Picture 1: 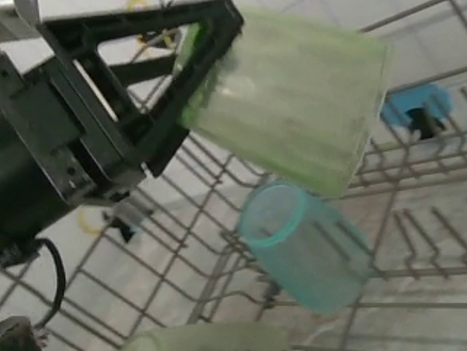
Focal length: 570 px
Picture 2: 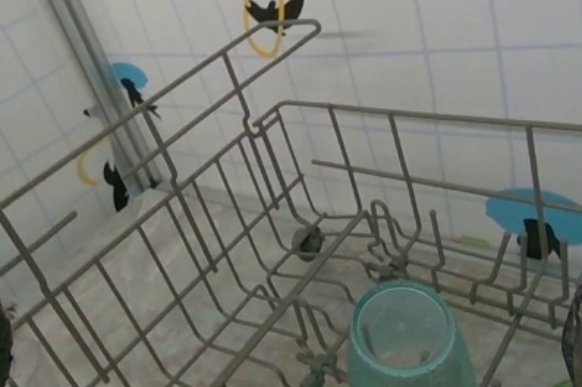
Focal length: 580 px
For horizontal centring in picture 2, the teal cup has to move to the left.
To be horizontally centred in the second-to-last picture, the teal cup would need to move left.
